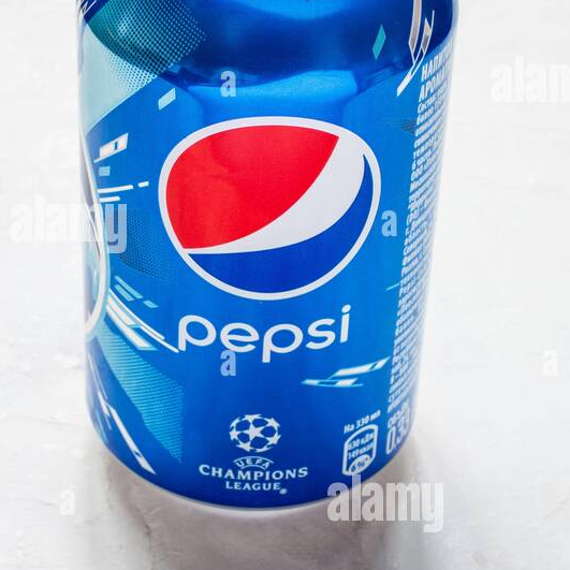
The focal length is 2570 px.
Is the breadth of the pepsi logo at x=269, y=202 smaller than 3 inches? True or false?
True.
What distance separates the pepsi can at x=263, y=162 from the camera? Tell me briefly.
17 inches, roughly.
